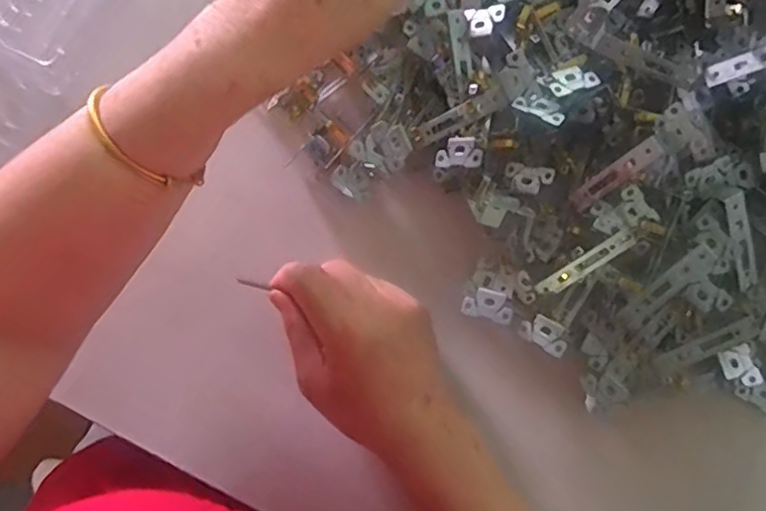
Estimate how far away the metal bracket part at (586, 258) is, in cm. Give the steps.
Endpoints: (540, 295), (634, 233)
Actual span: about 7.1 cm
Span in pixels = sqrt((634 - 540)^2 + (295 - 233)^2) = 113 px
Focal length: about 600 px
Depth = focal length * actual span / span in pixels = 600 * 7.1 / 113 = 37.7 cm
